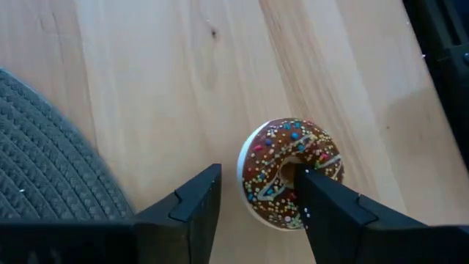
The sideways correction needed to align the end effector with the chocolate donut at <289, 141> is 12mm to the right.
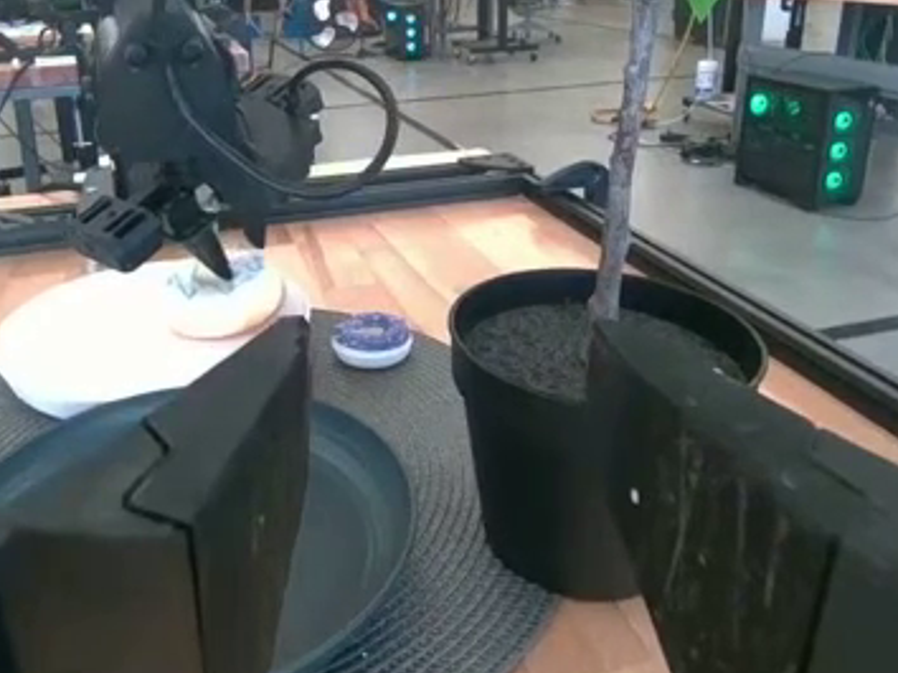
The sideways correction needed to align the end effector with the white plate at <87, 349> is 181mm to the left.
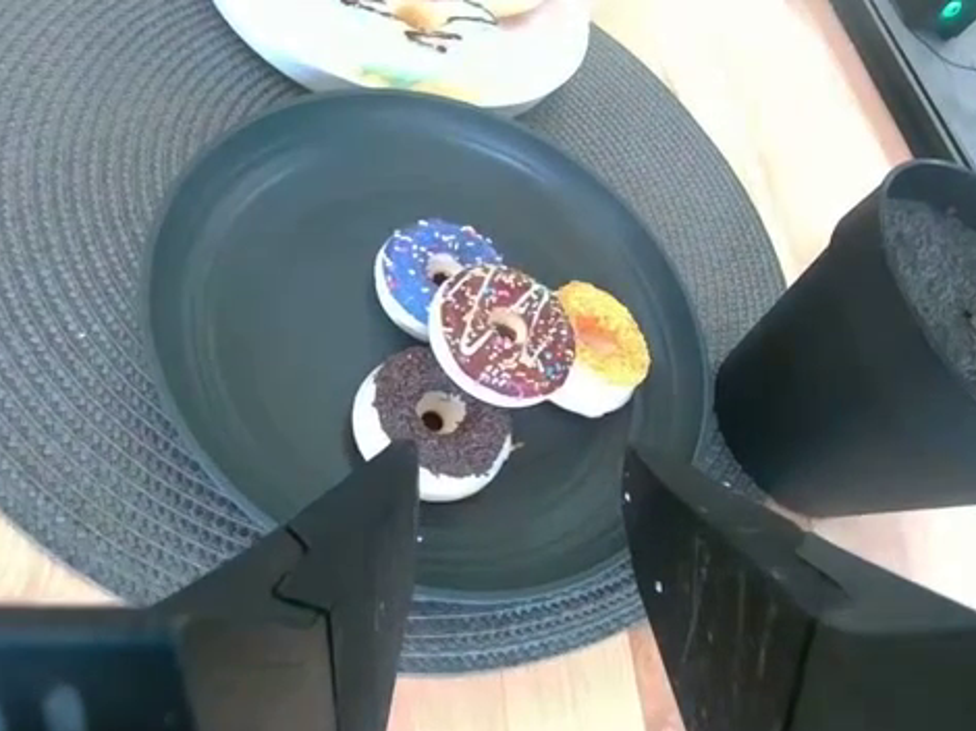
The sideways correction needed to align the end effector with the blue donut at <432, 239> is 21mm to the left.
